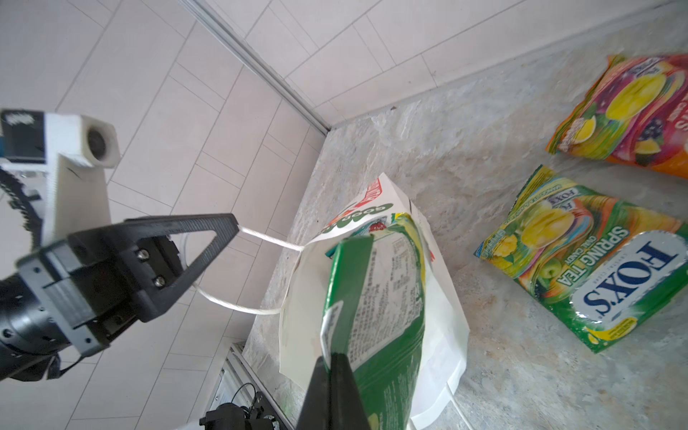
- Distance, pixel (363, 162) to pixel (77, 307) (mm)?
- 569 millimetres
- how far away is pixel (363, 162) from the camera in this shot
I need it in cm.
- 62.3 centimetres
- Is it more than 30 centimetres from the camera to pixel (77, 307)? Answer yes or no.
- No
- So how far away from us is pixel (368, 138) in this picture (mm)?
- 646 millimetres
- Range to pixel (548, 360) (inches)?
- 10.4 inches
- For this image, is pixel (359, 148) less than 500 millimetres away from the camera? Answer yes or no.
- No
